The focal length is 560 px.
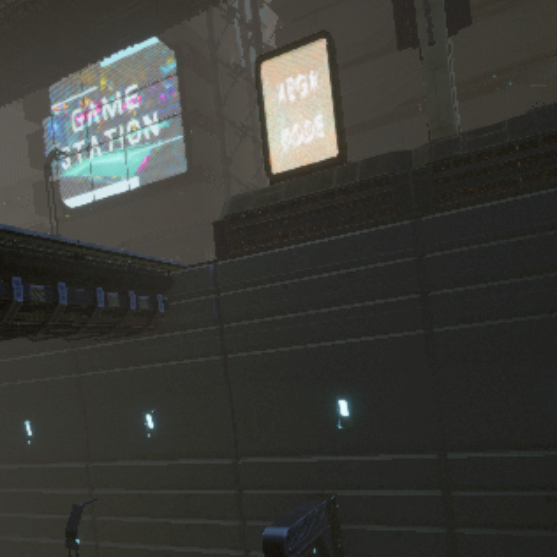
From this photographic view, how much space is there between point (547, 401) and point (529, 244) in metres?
3.68

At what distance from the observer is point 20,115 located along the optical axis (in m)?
42.9

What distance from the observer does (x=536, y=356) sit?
13662mm

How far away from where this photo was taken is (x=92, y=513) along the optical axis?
1855cm

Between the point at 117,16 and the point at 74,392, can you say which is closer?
the point at 74,392

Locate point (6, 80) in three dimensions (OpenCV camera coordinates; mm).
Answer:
(-12737, -8896, 27246)

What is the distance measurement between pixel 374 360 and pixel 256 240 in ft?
17.0

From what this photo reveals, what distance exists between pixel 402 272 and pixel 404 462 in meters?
4.92

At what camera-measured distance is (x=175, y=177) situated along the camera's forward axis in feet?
101

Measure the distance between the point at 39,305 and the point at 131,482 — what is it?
7723 mm

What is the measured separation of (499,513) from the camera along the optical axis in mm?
13308

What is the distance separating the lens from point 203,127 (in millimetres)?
33069

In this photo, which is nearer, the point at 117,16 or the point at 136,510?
the point at 136,510

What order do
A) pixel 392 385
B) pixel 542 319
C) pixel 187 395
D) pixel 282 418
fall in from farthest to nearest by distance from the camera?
pixel 187 395, pixel 282 418, pixel 392 385, pixel 542 319

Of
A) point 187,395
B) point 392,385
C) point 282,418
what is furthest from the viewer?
point 187,395

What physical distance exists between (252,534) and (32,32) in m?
21.5

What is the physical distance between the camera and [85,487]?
18619 mm

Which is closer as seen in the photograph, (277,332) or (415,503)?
(415,503)

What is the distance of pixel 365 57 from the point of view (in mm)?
29008

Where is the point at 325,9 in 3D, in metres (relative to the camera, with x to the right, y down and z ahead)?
(1.97, -11.89, 28.60)

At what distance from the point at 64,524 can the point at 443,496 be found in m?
13.3

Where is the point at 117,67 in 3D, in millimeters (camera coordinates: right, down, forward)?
(-9086, -11257, 33113)

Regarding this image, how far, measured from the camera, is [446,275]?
1451 centimetres
